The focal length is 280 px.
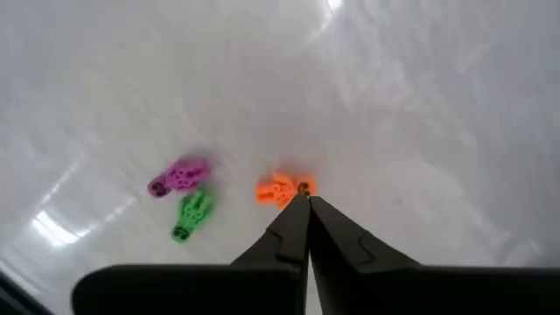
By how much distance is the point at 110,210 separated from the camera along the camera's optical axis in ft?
0.555

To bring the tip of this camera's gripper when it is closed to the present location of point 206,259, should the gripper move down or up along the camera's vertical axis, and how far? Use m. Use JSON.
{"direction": "down", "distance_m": 0.045}

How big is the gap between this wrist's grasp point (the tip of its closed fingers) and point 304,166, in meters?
0.053

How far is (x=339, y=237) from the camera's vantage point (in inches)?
2.72

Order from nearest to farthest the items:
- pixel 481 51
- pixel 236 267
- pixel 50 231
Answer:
1. pixel 236 267
2. pixel 481 51
3. pixel 50 231

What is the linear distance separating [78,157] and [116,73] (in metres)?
0.055

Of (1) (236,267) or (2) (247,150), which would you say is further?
(2) (247,150)

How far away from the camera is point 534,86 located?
14.8cm

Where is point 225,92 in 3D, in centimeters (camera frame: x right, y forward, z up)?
(-3.0, 15.2, 3.5)

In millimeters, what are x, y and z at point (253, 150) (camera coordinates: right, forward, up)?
(-16, 159, 5)

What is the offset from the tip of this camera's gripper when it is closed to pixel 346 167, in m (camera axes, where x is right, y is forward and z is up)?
(0.026, 0.051, 0.013)

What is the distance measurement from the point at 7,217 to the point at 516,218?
30.8 centimetres

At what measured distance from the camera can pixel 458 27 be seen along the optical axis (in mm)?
142

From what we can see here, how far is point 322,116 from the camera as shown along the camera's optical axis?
0.504ft

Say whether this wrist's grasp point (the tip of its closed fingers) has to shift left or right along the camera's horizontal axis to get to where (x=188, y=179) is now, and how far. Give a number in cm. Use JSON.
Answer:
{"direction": "left", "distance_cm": 6.0}

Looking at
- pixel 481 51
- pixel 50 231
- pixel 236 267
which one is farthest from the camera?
pixel 50 231

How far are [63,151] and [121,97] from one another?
0.160 ft

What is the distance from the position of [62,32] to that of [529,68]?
0.245 meters

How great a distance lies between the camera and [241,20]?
0.469ft

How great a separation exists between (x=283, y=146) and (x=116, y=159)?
0.097 m

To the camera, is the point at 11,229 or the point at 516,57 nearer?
the point at 516,57

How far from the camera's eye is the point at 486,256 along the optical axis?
0.564 feet

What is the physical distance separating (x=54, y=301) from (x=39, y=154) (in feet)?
0.330

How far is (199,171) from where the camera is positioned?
152mm

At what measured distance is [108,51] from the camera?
14.8 cm

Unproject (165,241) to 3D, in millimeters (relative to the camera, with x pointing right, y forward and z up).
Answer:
(-72, 173, -52)
